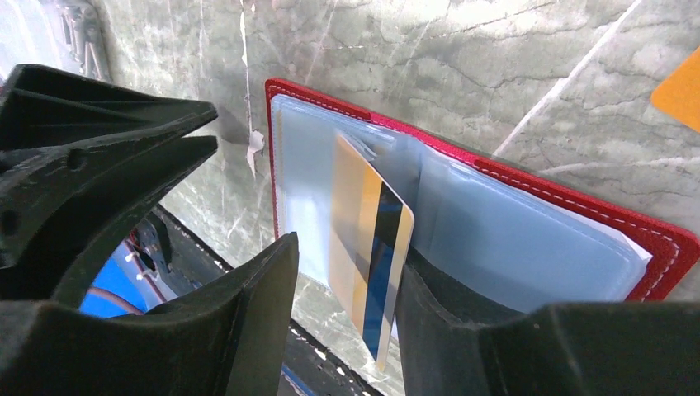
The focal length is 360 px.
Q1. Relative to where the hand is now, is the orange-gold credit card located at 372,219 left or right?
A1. right

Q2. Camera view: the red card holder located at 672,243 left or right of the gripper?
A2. right

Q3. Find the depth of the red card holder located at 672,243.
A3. 9.0 centimeters

